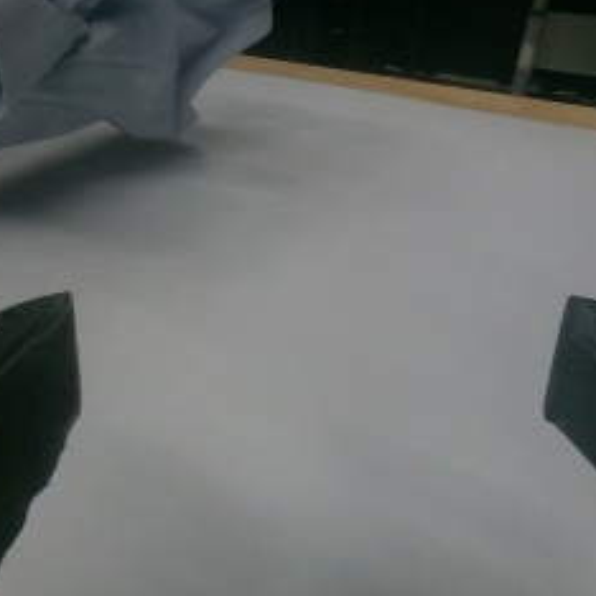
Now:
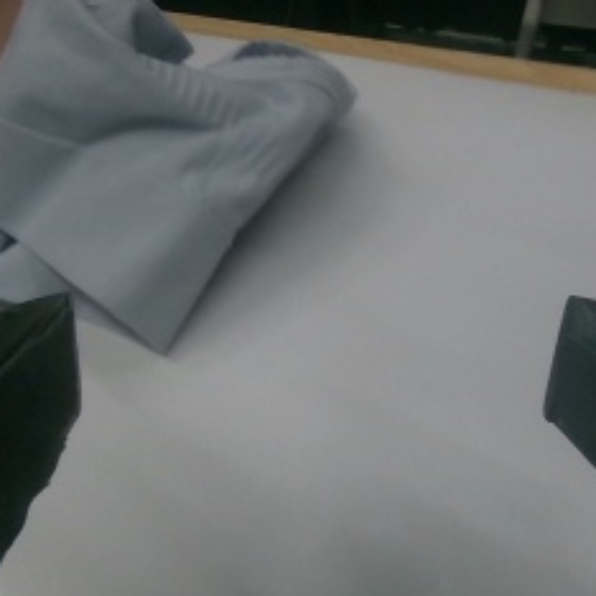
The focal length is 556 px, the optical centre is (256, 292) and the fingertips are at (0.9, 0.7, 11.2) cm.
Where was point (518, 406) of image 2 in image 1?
[514, 414]
